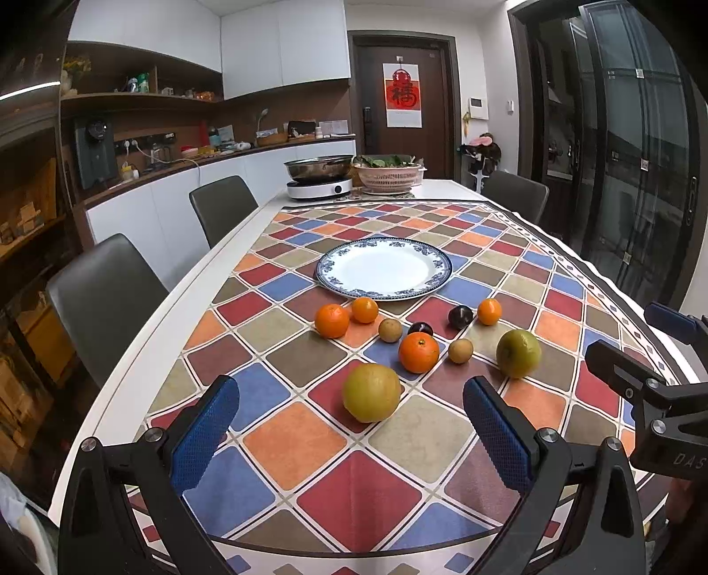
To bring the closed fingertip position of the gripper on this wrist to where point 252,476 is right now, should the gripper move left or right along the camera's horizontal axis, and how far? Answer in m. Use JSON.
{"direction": "left", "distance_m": 0.079}

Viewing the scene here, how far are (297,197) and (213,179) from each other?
871mm

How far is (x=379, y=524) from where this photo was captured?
14.0 centimetres

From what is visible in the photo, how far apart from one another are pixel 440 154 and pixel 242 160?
1777 millimetres

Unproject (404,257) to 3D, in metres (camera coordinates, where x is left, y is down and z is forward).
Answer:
(-0.094, -0.076, 0.468)

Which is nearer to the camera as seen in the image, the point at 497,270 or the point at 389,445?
the point at 389,445

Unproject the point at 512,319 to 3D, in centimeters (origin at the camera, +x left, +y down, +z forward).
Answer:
(-20.9, 2.4, 31.0)

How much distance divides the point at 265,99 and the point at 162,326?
229.8cm

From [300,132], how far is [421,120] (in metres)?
1.116

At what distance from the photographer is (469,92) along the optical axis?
1735 millimetres

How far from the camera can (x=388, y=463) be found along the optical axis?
18.1 centimetres

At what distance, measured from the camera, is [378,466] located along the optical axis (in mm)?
181

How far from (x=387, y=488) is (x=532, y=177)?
2.253 m

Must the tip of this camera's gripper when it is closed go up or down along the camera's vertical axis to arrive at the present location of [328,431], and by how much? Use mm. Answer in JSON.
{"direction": "down", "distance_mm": 75}

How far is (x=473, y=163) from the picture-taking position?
1956 mm

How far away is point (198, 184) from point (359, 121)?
1504 mm

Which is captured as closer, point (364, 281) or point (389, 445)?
point (389, 445)

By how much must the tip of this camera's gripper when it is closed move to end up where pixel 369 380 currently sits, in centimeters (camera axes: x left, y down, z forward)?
(-1.4, 2.5, 7.1)

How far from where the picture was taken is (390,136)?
216.4cm

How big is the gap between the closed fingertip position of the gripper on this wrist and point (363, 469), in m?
0.106

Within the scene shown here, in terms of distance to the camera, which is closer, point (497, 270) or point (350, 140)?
point (497, 270)

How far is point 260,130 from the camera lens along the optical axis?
1.927 m

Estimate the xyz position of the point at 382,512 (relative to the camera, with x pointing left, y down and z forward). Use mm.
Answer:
(-22, 148, 148)

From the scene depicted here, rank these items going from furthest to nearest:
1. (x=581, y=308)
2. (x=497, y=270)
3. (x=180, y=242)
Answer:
(x=180, y=242), (x=497, y=270), (x=581, y=308)

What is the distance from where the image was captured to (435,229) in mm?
597

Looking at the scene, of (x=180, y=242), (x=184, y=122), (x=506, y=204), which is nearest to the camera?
(x=506, y=204)

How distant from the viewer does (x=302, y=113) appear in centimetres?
187.7
